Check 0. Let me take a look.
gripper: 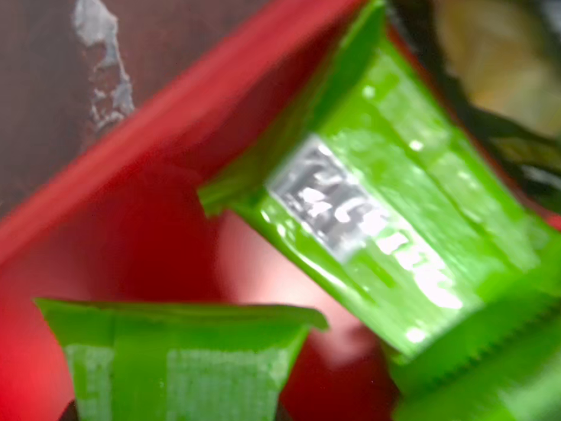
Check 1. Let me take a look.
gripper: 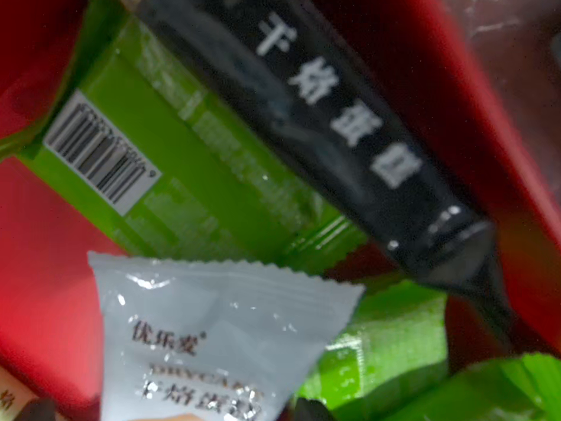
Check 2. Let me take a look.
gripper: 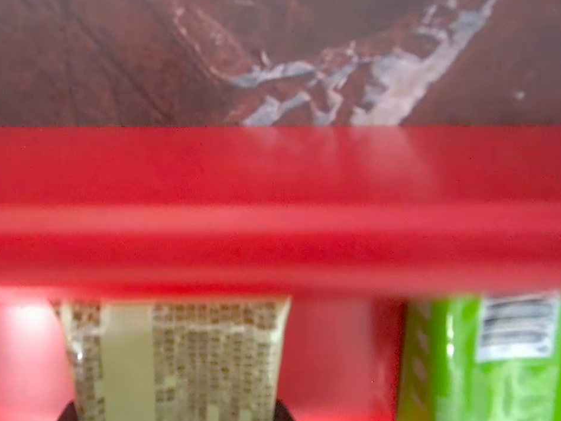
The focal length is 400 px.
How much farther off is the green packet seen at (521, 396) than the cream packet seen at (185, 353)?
About 2.7 centimeters.
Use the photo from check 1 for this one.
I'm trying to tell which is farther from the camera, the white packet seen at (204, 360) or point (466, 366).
Point (466, 366), by depth.
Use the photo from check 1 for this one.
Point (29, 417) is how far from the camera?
Roughly 7.5 centimeters from the viewpoint.
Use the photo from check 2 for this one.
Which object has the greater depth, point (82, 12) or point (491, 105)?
Point (491, 105) lies farther out.
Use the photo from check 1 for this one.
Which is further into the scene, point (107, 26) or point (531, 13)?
The farther one is point (531, 13).
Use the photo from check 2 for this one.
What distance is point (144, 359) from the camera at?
7.1 centimeters, roughly.
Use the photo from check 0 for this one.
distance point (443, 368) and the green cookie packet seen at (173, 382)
Just about 7.2 centimeters.
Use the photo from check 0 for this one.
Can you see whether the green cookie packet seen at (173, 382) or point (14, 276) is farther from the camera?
Point (14, 276), I'd say.
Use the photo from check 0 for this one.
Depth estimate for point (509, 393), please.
It's about 11.6 centimeters away.
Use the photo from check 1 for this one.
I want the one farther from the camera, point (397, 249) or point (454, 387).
That would be point (454, 387).
